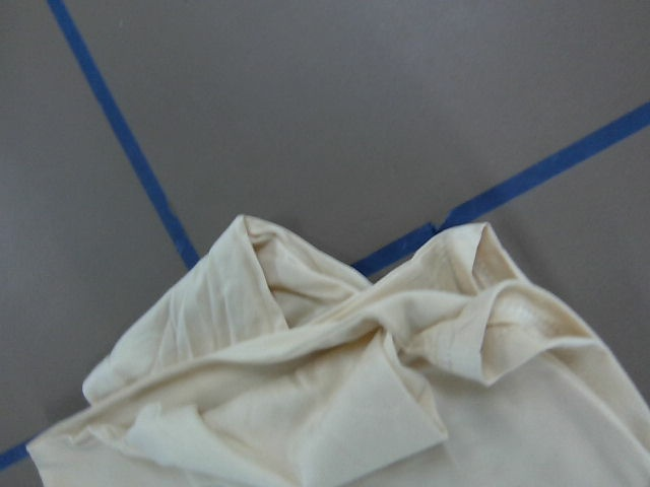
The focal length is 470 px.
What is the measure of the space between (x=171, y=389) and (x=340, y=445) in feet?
0.34

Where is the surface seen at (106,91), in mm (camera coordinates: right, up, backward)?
(-131, 90, -280)

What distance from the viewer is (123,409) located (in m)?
0.26

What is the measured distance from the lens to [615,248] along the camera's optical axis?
219 millimetres

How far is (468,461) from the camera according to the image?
199 mm

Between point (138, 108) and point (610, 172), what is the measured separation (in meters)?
0.25

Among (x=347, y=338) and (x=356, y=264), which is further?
(x=356, y=264)

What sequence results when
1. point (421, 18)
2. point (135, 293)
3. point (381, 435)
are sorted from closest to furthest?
point (381, 435), point (421, 18), point (135, 293)

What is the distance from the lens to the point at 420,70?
0.787 ft

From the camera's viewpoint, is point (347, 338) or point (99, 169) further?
point (99, 169)

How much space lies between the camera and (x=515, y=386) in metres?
0.19

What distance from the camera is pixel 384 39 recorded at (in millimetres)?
244

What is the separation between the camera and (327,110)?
0.25 m

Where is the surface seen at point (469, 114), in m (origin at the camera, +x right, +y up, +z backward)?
(0.071, 0.064, -0.234)

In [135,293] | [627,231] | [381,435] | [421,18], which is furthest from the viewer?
[135,293]

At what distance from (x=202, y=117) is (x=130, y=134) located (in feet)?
0.15

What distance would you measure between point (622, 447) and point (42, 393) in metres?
0.31

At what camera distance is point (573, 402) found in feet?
0.62

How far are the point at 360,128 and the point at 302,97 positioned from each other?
36 mm

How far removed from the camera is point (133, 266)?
0.900 feet

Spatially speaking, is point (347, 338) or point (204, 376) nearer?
point (347, 338)

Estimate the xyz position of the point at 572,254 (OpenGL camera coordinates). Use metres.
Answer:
(0.117, -0.006, -0.223)

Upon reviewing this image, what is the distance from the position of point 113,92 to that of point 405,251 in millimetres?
196
